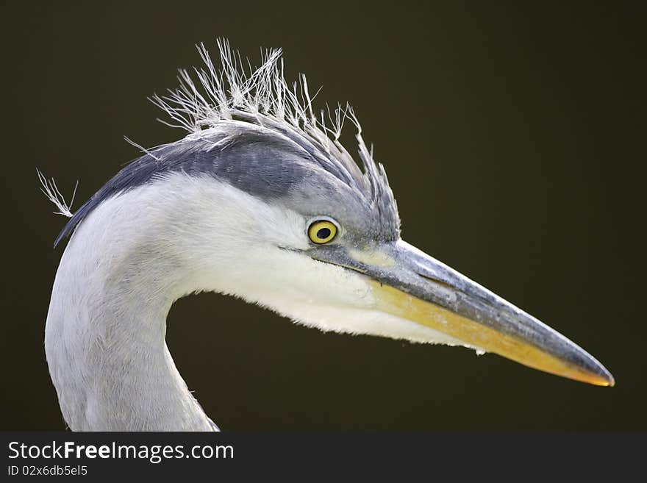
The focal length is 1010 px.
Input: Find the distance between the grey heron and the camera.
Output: About 46.3 centimetres.
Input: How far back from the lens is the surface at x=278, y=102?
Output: About 49.4 centimetres.
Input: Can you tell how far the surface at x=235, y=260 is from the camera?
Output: About 46.4 centimetres.
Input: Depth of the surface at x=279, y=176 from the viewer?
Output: About 46.1 centimetres.
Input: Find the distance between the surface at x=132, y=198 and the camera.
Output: About 45.6 centimetres.
